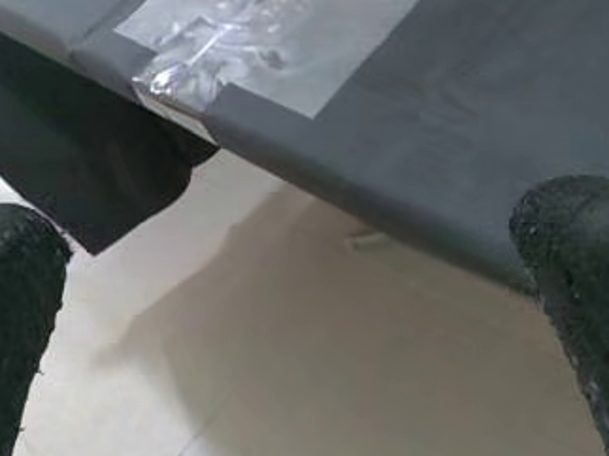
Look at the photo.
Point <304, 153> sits 22.6 centimetres from the camera.
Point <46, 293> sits 9.3 centimetres from the camera.
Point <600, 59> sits 19.3 centimetres from the camera.
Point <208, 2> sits 30.5 centimetres from the camera.
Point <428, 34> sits 22.8 centimetres from the camera.
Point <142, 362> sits 114.1 centimetres from the camera.
